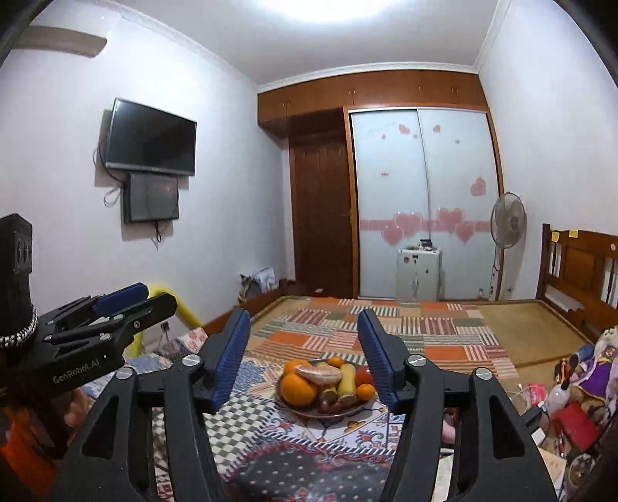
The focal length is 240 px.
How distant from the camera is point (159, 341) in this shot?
4.317ft

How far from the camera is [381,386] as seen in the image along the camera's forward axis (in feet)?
0.27

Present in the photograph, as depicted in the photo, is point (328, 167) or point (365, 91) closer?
point (365, 91)

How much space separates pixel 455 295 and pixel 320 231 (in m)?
1.80

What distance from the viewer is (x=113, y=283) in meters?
1.03

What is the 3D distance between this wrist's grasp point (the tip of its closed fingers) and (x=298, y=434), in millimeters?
313

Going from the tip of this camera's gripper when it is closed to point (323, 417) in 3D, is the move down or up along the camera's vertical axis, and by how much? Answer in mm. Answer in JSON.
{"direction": "down", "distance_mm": 227}

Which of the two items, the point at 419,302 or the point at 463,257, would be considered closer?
the point at 419,302

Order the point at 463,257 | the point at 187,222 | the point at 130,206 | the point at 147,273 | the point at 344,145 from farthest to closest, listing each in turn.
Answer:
the point at 344,145 > the point at 463,257 > the point at 187,222 > the point at 147,273 > the point at 130,206

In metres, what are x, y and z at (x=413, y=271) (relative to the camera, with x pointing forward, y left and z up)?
(1.769, -0.888, -0.123)

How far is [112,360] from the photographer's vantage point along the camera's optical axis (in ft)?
0.29

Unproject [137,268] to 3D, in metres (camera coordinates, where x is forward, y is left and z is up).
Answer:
(1.200, 0.999, -0.075)

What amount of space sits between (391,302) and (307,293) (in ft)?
5.62

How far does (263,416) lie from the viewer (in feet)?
1.18

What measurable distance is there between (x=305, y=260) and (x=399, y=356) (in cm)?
309.7

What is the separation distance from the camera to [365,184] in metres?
2.18

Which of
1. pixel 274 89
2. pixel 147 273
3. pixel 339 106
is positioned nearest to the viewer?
pixel 147 273

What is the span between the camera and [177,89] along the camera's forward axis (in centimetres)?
130.6

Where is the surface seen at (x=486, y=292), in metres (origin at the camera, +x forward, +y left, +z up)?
(1.801, -1.791, -0.349)

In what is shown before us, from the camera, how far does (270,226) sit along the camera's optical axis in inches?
111.28

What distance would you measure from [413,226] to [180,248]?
78.07 inches

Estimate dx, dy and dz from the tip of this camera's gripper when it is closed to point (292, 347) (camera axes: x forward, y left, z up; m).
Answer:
(0.844, 0.044, -0.353)

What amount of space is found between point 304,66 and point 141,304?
8.986ft

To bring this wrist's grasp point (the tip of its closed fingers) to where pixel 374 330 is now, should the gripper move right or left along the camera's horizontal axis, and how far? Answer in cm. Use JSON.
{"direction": "right", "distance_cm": 3.2}

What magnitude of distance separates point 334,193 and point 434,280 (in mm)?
1685

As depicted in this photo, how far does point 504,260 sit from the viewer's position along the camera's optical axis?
152.7cm

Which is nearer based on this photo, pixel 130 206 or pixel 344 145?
pixel 130 206
